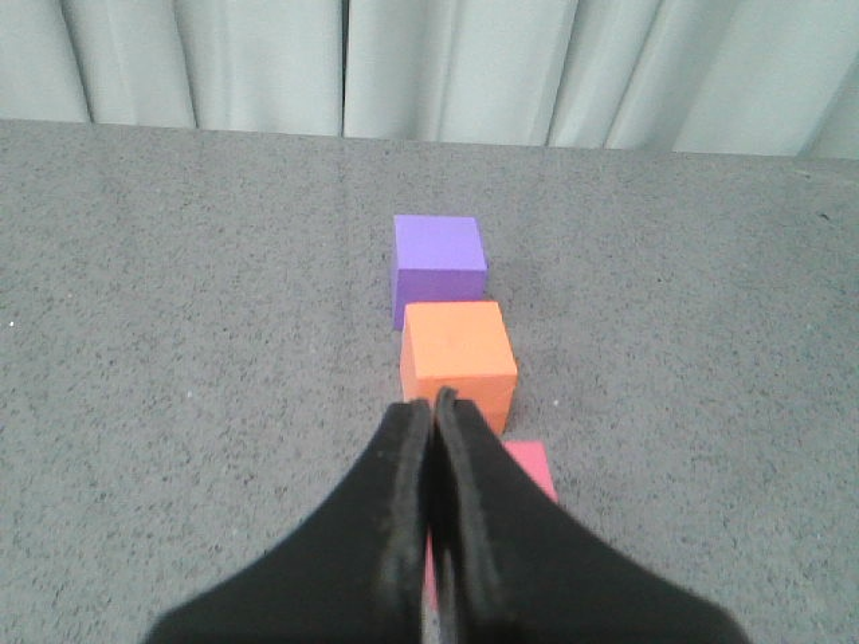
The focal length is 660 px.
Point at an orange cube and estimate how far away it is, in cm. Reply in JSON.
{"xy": [454, 341], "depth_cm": 38.8}
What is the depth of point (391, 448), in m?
0.093
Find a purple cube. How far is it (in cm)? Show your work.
Position in the image: (439, 260)
Opposite edges: (392, 272), (486, 272)
Span in pixels = 486 - 392 = 94 px
Actual span: about 6.3 cm
Depth = focal length * actual span / span in pixels = 660 * 6.3 / 94 = 44.2 cm
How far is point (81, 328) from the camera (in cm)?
44.8
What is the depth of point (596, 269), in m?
0.549
